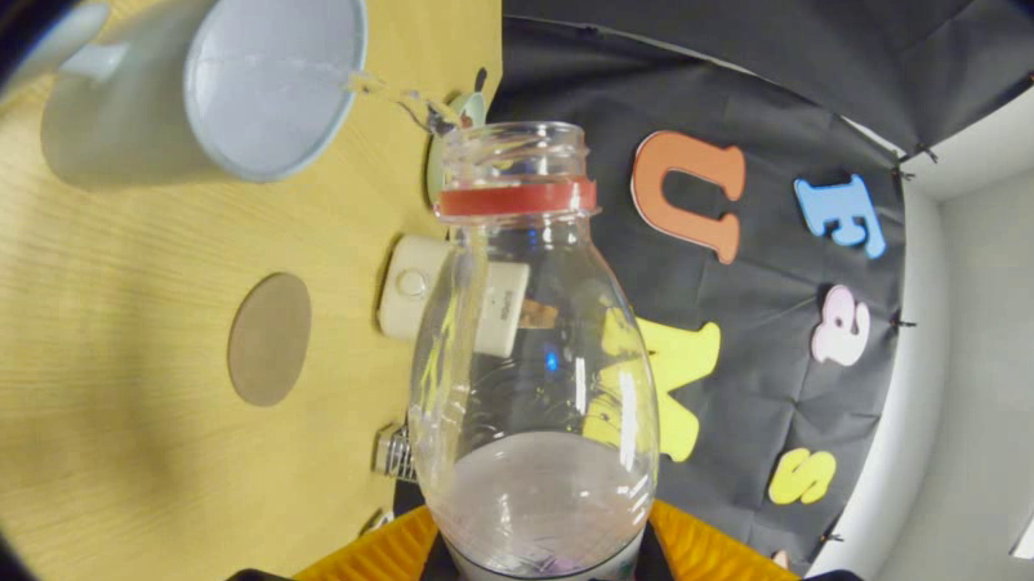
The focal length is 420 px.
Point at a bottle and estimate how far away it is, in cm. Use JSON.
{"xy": [530, 423], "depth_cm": 8.4}
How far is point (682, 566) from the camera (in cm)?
9.1
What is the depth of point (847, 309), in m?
1.021
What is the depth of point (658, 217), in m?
0.887
